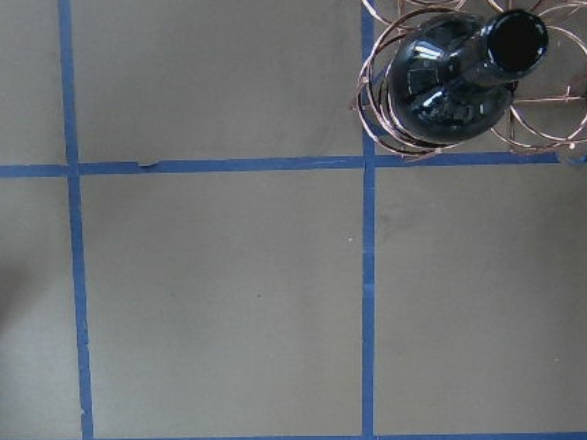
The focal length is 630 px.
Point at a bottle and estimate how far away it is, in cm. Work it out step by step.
Location: (456, 69)
Endpoints: (409, 34), (511, 102)
Span in pixels = √((511 − 409)² + (102 − 34)²) = 123 px
Real span ≈ 6.8 cm
Depth = focal length × real span / span in pixels = 630 × 6.8 / 123 = 34.8 cm
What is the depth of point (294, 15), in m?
0.51
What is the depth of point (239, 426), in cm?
55.3
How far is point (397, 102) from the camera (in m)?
0.37
